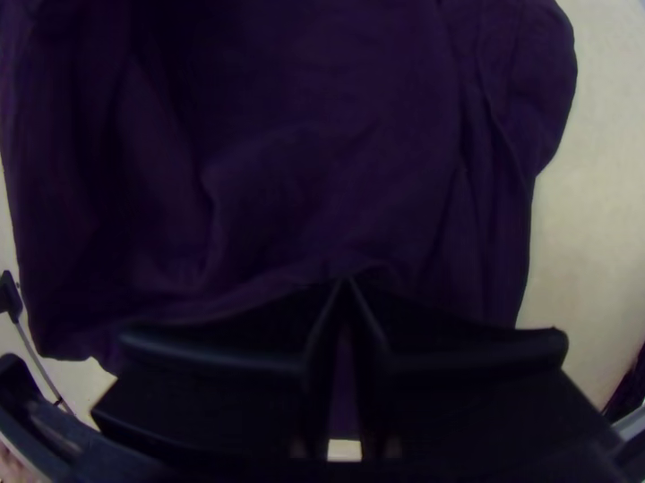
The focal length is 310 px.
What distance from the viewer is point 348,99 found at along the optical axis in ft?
0.458

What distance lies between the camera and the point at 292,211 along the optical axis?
14.8 cm

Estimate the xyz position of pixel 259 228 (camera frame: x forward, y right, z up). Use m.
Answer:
(0.148, -0.031, 0.006)

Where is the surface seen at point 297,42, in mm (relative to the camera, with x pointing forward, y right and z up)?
(137, -15, 104)

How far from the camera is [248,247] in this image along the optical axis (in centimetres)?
14.9

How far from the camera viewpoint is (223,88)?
15.1 cm

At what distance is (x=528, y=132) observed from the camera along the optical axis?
0.130 metres

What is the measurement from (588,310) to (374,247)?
0.176m

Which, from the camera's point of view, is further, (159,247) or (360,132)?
(159,247)

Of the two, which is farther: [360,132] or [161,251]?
[161,251]

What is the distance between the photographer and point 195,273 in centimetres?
15.4

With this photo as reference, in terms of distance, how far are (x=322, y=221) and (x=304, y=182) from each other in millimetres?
21

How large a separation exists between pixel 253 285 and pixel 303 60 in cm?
11.8

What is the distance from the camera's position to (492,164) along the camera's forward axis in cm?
13.1

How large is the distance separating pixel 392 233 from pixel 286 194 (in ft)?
0.178

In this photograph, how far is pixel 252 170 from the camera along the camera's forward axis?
146 mm

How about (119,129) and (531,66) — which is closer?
(531,66)

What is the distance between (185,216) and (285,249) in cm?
6.2

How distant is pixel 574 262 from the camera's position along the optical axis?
6.07 inches

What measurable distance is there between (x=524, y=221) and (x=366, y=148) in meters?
0.090

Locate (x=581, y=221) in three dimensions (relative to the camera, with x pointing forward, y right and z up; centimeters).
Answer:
(15.0, 17.0, 0.8)
